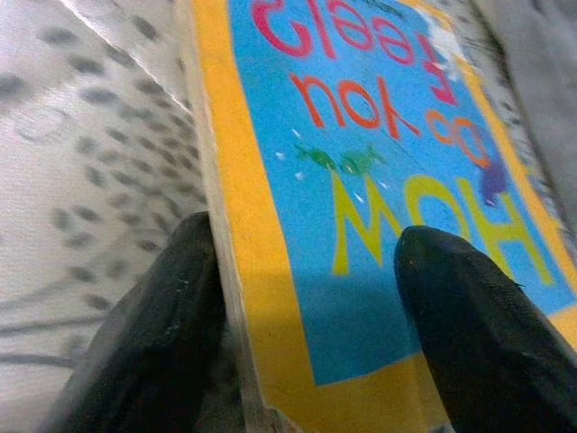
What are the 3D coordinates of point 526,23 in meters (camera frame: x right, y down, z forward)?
(0.145, -0.118, 0.226)

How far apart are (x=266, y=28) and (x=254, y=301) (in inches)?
3.40

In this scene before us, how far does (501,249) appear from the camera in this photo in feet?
0.444

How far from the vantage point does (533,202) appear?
0.522ft

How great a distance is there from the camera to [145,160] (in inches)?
3.58

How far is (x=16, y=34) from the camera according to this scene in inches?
3.56

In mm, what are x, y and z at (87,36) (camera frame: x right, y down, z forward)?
(-55, -48, 99)

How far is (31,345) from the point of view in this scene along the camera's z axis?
70 millimetres

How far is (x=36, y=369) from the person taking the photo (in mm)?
69

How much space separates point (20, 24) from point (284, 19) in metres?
0.075

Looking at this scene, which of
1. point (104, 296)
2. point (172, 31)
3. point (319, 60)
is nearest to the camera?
point (104, 296)

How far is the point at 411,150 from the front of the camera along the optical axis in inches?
5.22

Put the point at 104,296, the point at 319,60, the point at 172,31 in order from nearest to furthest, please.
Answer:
the point at 104,296
the point at 172,31
the point at 319,60

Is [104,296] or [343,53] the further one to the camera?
[343,53]

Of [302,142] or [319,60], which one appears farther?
[319,60]

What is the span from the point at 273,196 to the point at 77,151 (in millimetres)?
49

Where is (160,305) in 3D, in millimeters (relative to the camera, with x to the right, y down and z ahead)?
(-24, 17, 68)

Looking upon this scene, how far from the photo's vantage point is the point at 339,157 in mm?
108

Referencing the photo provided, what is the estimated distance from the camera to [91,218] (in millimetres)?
83

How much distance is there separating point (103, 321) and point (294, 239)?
0.044m

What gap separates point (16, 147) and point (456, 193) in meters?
0.134

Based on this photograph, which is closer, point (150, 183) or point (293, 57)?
point (150, 183)
